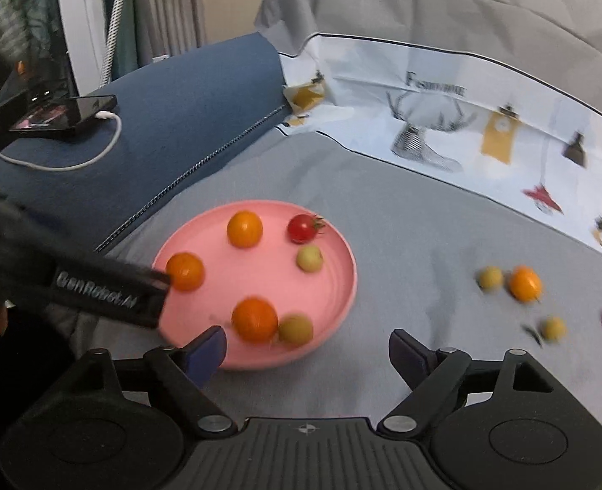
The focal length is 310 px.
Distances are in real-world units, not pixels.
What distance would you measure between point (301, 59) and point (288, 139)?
18.0cm

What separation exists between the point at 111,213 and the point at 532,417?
0.371 meters

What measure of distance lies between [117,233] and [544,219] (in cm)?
58.9

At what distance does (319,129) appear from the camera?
53.1cm

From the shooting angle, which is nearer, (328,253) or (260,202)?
(328,253)

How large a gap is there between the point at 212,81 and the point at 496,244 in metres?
0.451

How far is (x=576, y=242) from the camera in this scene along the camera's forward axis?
1.126ft

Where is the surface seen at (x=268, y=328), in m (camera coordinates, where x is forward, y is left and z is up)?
(0.250, 0.026, -0.068)

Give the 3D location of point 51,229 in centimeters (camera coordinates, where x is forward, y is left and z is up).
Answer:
(23.4, 24.3, 1.8)

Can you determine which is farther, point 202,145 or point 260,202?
point 202,145

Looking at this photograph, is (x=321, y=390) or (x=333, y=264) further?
(x=333, y=264)

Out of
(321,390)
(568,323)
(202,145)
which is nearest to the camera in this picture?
(321,390)

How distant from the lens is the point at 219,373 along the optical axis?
0.800ft

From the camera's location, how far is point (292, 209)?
0.357 meters

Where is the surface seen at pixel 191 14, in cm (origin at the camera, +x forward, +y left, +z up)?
(76.7, 35.5, 74.6)

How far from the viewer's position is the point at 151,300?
0.129m

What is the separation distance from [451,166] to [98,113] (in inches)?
19.74

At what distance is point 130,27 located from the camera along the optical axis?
596 mm

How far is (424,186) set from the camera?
431 millimetres

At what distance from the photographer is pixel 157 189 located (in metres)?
0.358

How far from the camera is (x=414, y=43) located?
47.4cm

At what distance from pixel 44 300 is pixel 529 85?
67.0cm

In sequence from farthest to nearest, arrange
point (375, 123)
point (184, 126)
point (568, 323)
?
point (375, 123)
point (184, 126)
point (568, 323)
